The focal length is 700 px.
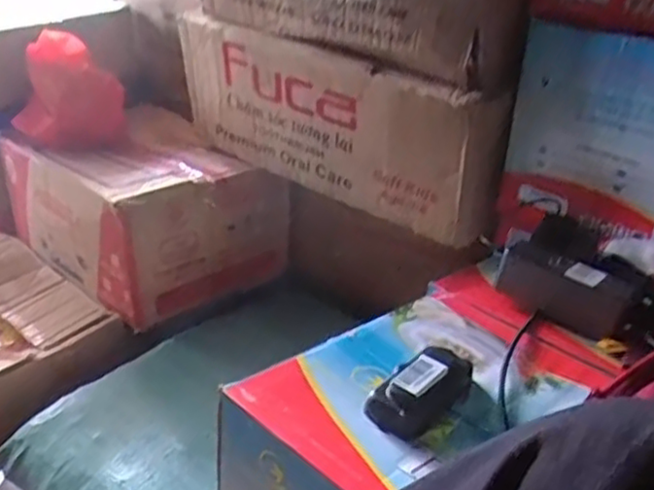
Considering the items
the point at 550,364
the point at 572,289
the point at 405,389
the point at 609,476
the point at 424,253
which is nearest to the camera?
the point at 609,476

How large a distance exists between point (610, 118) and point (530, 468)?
29.62 inches

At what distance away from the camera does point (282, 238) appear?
4.430 feet

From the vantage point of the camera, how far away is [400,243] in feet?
3.903

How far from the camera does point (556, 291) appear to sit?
709 mm

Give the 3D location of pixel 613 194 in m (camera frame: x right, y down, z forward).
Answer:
(0.386, -0.067, 0.937)

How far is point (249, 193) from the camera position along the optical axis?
126.5 cm

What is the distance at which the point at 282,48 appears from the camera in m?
1.143

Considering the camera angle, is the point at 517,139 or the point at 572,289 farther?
the point at 517,139

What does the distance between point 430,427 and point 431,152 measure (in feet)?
1.947

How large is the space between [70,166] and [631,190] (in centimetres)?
92.9

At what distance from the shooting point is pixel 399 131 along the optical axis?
108.7 cm

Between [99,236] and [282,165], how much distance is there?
0.344 meters

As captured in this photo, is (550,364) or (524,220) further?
(524,220)

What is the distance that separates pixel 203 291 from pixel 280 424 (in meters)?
0.795

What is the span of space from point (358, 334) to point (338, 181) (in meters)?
0.580

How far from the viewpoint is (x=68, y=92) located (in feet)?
4.503

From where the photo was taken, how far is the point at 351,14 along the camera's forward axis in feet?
3.512

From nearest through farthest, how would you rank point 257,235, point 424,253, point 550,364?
point 550,364 < point 424,253 < point 257,235

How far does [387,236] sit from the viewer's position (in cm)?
119.9

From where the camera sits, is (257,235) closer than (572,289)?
No

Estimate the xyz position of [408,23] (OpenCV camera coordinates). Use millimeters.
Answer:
(119, -323, 1030)

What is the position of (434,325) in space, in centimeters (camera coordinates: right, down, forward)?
(10.6, 7.9, 68.3)
